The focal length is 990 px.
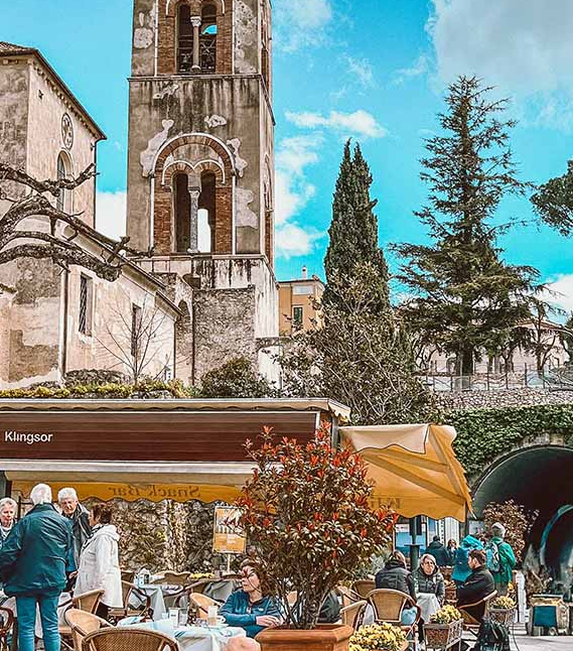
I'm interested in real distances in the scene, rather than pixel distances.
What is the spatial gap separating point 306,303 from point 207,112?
121 ft

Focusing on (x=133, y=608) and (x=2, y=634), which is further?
(x=133, y=608)

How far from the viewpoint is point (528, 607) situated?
1553 centimetres

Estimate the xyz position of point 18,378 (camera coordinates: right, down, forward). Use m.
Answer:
(-6.79, 1.36, 25.77)

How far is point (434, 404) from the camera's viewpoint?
26008mm

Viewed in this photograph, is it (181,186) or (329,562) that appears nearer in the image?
(329,562)

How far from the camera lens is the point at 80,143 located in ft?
114

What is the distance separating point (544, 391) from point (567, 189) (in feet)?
37.7

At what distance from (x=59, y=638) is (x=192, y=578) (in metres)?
4.51

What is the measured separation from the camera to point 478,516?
28050 millimetres

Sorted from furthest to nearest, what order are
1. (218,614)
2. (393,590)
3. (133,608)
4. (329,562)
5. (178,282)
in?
(178,282) → (133,608) → (393,590) → (218,614) → (329,562)

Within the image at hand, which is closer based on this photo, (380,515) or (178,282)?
(380,515)

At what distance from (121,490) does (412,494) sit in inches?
135

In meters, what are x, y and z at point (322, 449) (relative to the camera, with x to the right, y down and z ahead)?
(0.19, 0.65, 5.14)

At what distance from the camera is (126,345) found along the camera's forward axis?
102ft

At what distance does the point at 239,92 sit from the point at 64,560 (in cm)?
3254

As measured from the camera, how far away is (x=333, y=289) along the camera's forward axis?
33.2 m

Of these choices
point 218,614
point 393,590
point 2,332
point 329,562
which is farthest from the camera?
point 2,332

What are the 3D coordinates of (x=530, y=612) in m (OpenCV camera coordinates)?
(3.53, 4.15, 13.99)

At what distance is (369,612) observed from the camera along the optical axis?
9.34m

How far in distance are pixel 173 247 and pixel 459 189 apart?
11442mm

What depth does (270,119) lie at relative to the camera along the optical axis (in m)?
41.0

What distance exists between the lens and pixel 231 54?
39.1 meters
